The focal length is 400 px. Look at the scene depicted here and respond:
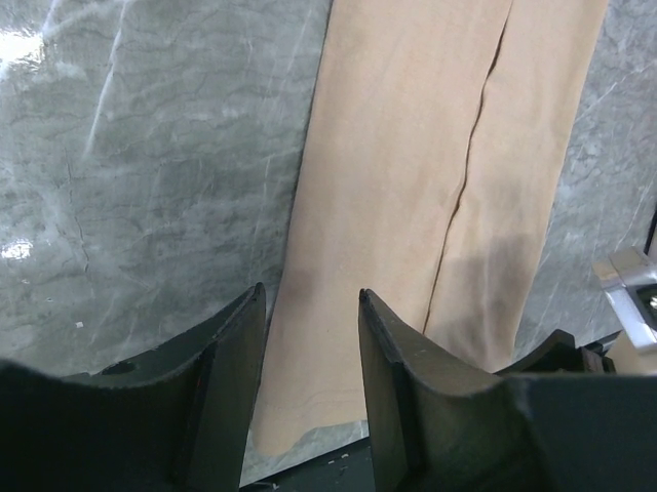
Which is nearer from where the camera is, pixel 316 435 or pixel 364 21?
pixel 364 21

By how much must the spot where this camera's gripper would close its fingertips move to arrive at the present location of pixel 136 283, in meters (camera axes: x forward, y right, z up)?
(0.023, -0.077, 0.003)

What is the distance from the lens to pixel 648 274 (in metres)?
0.174

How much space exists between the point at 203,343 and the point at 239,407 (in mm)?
29

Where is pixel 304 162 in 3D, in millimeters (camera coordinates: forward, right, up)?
(201, -11, 43)

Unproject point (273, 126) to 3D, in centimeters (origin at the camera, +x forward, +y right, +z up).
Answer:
(18.8, -2.5, 5.7)

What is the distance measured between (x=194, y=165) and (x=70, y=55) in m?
0.057

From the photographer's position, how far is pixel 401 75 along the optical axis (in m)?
0.220

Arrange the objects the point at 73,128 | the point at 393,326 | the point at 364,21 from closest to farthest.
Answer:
the point at 393,326, the point at 73,128, the point at 364,21

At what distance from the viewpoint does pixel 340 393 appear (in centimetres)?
25.5

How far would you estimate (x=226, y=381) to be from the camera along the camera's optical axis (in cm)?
9.5

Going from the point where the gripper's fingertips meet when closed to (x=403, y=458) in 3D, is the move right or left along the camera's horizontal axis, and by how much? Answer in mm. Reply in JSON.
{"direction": "right", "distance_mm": 18}

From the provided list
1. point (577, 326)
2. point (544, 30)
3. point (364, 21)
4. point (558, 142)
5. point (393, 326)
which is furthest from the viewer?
point (577, 326)

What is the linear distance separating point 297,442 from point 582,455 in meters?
0.234

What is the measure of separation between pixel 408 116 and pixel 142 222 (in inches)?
6.01

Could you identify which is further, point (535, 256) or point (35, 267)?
point (535, 256)

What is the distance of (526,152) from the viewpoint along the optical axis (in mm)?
295

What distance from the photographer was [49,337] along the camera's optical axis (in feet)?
0.525

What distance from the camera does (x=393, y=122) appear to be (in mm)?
225

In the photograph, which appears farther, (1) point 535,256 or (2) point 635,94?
(2) point 635,94

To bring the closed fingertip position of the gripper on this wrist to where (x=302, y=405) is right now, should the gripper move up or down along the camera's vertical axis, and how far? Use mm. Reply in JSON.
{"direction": "down", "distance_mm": 77}

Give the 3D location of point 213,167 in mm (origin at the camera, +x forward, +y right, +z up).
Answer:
(178, -51, 36)

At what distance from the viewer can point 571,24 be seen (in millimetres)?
285

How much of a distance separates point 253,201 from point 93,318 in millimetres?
85

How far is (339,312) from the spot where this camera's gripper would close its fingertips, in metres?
0.092

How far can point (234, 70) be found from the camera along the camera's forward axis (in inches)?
6.79

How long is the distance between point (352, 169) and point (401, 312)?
0.105 m
